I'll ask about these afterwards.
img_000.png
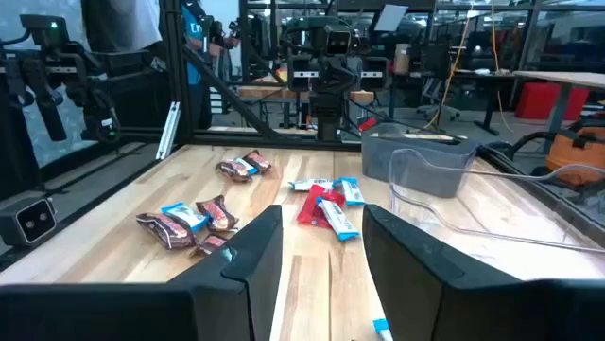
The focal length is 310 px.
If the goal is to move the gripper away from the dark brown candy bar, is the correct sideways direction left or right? right
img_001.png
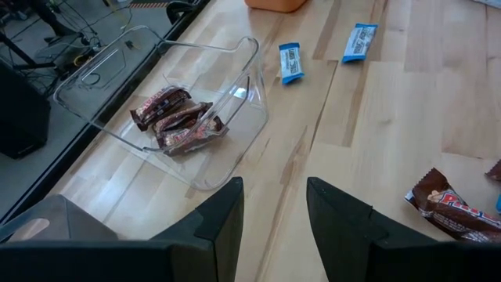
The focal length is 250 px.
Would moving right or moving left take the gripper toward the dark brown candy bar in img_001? right
